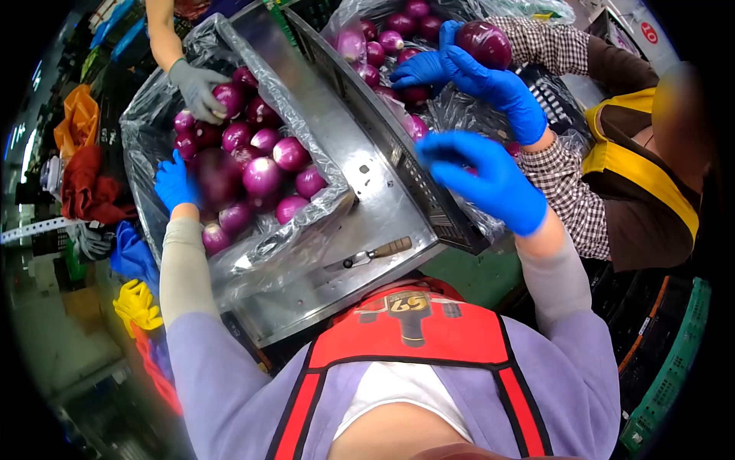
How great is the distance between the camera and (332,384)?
18.8 cm

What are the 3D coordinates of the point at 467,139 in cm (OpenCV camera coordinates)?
(10.8, -8.6, 20.4)

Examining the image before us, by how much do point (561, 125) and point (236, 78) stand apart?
2.688ft

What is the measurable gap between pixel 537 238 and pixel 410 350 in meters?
0.181

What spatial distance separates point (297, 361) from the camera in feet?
0.753

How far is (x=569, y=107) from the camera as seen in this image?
0.278 meters

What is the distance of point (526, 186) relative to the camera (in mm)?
186

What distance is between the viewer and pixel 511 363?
0.169m

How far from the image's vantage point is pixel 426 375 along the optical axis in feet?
0.605

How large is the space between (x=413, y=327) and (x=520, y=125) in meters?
0.274

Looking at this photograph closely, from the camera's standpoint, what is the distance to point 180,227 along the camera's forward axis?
315 mm

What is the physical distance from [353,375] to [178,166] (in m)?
0.505

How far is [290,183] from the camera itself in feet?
1.685

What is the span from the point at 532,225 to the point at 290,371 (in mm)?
298

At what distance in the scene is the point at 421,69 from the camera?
1.249 ft

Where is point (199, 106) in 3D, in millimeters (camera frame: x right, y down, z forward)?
(-349, -262, 380)

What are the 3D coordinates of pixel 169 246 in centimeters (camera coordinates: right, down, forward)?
(-29.8, 3.1, 28.5)

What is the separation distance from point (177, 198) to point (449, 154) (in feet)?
1.589
